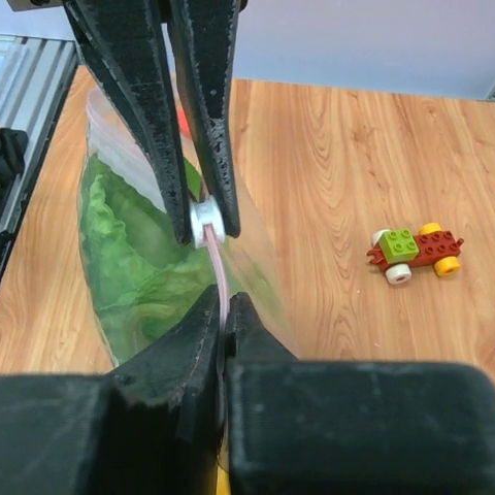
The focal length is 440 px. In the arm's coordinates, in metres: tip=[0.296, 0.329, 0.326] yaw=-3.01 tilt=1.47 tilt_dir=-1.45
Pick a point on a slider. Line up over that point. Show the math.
Slider: pixel (207, 221)
Spot straight below the gripper: (195, 451)
Error right in the image ≈ -0.008 m (measured in the arm's xy plane; from this camera angle, the point appears right of the landing spot)
Error up in the image ≈ 0.012 m
Image right, in the arm's axes = (cos(yaw), sin(yaw)) = (cos(-3.01), sin(-3.01)) = (-0.991, -0.131)
Image up, in the arm's axes = (-sin(yaw), cos(yaw)) = (0.131, -0.991)
Move = error right * image right + error up * image up = -0.008 * (-0.991, -0.131) + 0.012 * (0.131, -0.991) = (0.009, -0.011) m
New position = tip + move = (0.296, 0.329) + (0.009, -0.011) = (0.305, 0.318) m
Distance to move = sqrt(0.009^2 + (-0.011)^2) = 0.014 m
Lined up already (within 0.02 m)? 0.014 < 0.02, so yes
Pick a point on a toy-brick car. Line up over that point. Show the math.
Toy-brick car: pixel (416, 251)
Spot straight below the gripper: (195, 451)
Error right in the image ≈ 0.230 m
Error up in the image ≈ 0.203 m
Image right, in the arm's axes = (cos(yaw), sin(yaw)) = (cos(-3.01), sin(-3.01)) = (-0.991, -0.131)
Image up, in the arm's axes = (-sin(yaw), cos(yaw)) = (0.131, -0.991)
Move = error right * image right + error up * image up = 0.230 * (-0.991, -0.131) + 0.203 * (0.131, -0.991) = (-0.201, -0.231) m
New position = tip + move = (0.296, 0.329) + (-0.201, -0.231) = (0.095, 0.098) m
Distance to move = sqrt((-0.201)^2 + (-0.231)^2) = 0.306 m
Lined up already (within 0.02 m)? 0.306 >= 0.02, so no
